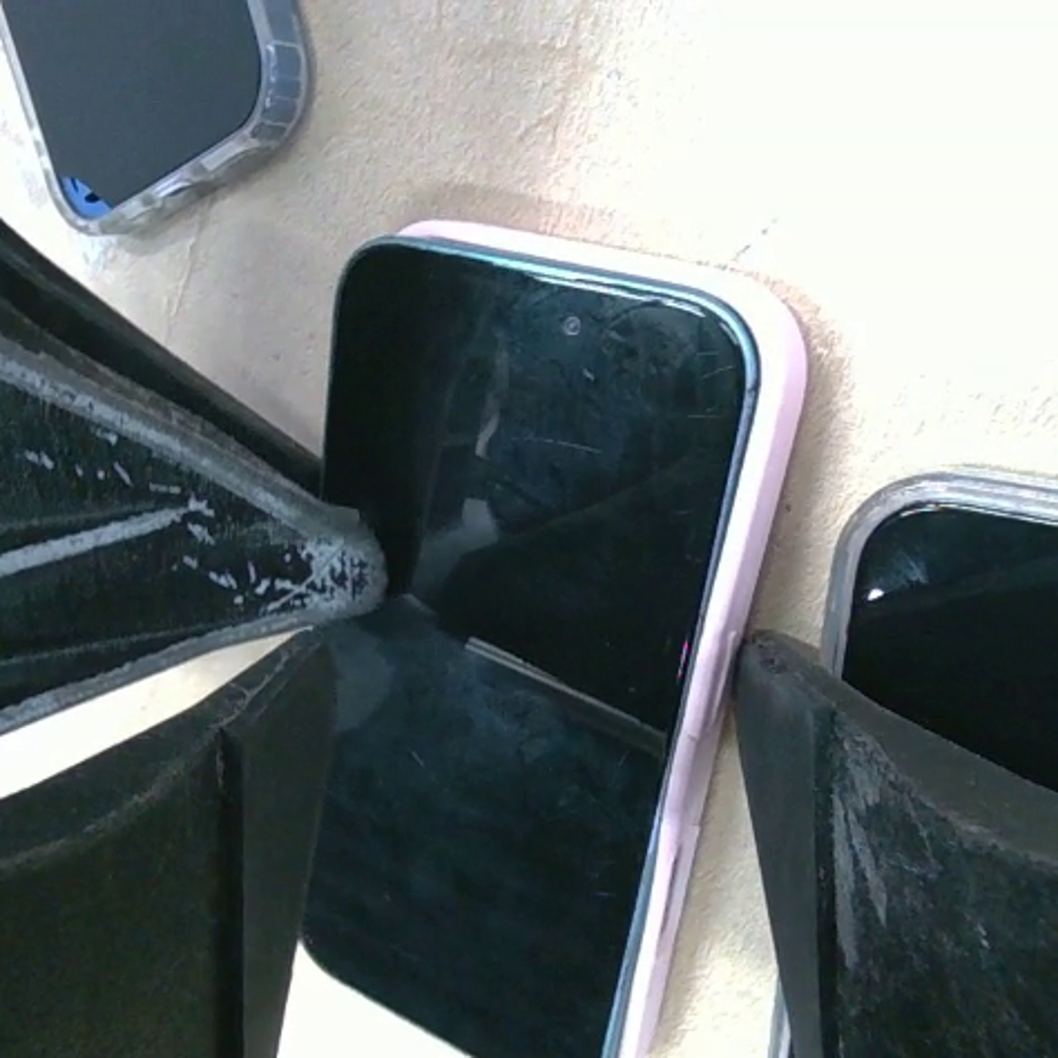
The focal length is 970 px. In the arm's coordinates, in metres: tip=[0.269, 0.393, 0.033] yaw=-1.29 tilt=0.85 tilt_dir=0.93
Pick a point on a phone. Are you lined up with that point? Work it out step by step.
Phone: at (161, 83)
Going straight down, the gripper lands at: (551, 642)
Offset right in the picture ~ -0.089 m
Offset up in the picture ~ 0.092 m
Picture right, in the arm's axes = (cos(yaw), sin(yaw)) = (cos(-1.29), sin(-1.29)) = (0.277, -0.961)
Picture up, in the arm's axes = (-sin(yaw), cos(yaw)) = (0.961, 0.277)
Move = offset right * picture right + offset up * picture up = -0.089 * (0.277, -0.961) + 0.092 * (0.961, 0.277) = (0.064, 0.111) m
New position = tip + move = (0.269, 0.393) + (0.064, 0.111) = (0.333, 0.504) m
Length of the move = sqrt(0.064**2 + 0.111**2) = 0.128 m
Lined up (within 0.02 m)? 0.128 >= 0.02, so no
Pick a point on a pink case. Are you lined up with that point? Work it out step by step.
Pink case: at (739, 291)
Going straight down, the gripper lands at: (551, 642)
Offset right in the picture ~ 0.026 m
Offset up in the picture ~ 0.054 m
Picture right, in the arm's axes = (cos(yaw), sin(yaw)) = (cos(-1.29), sin(-1.29)) = (0.277, -0.961)
Picture up, in the arm's axes = (-sin(yaw), cos(yaw)) = (0.961, 0.277)
Move = offset right * picture right + offset up * picture up = 0.026 * (0.277, -0.961) + 0.054 * (0.961, 0.277) = (0.059, -0.010) m
New position = tip + move = (0.269, 0.393) + (0.059, -0.010) = (0.328, 0.383) m
Length of the move = sqrt(0.059**2 + (-0.010)**2) = 0.060 m
Lined up (within 0.02 m)? 0.060 >= 0.02, so no
